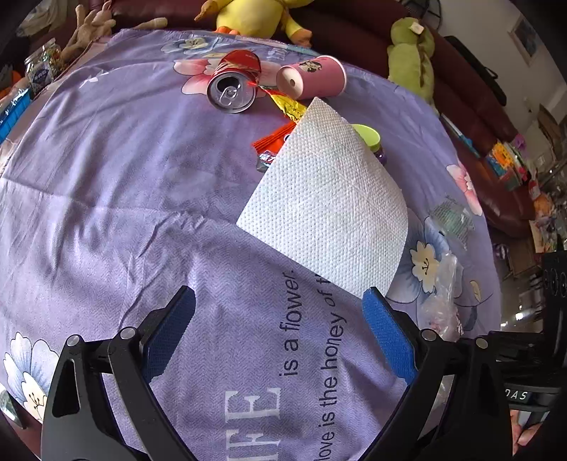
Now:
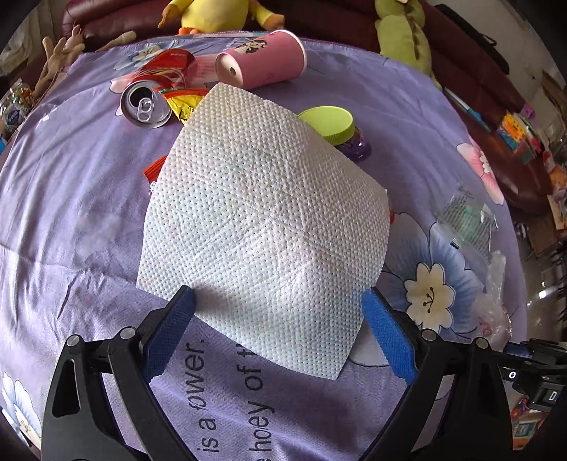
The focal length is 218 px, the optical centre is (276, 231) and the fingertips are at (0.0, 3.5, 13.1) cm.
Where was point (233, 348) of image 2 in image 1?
[313, 277]
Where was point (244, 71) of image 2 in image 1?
[305, 86]
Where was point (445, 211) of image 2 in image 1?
[435, 210]
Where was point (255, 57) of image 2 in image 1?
[313, 76]
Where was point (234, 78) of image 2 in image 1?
[292, 88]
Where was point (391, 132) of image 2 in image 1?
[399, 150]
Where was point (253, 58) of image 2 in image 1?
[312, 76]
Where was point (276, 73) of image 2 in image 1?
[324, 91]
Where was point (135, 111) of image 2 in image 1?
[219, 95]
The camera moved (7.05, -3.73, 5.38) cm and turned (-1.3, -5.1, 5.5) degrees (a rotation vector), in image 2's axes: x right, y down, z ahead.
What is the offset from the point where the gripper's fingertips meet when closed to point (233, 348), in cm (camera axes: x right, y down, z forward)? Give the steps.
Match in image 1: (313, 277)
Lens distortion: large, but it has little effect on this depth
Corrected for the turn = (313, 277) rotated by (1.3, 5.1, -5.5) degrees = (337, 268)
Parallax in x = 337 − 233 = 104 px
Pixels from centre = 337 − 276 = 61 px
Depth = (focal length × move right − pixels from centre × move ahead) / parallax = (218 × 7.05 − 61 × 5.38) / 104 = (1536.9 − 328.18) / 104 = 1208.72 / 104 = 11.6 cm
Right of the camera ≈ -2.6 cm
Down from the camera ≈ 7.0 cm
Offset = (right, down, depth) − fingertips = (-2.6, 7.0, 11.6) − (0.0, 3.5, 13.1) = (-2.6, 3.5, -1.5) cm
If I closed now, would that point be between the fingertips? no
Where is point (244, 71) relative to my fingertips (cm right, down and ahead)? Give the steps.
Match in image 1: (305, 86)
Lens distortion: too large to triangulate
Depth ≈ 17.1 cm
Right of the camera ≈ -3.2 cm
Down from the camera ≈ -15.6 cm
Offset = (right, down, depth) − fingertips = (-3.2, -15.6, 17.1) − (0.0, 3.5, 13.1) = (-3.2, -19.1, 4.0) cm
If I closed now, would that point be between the fingertips? no
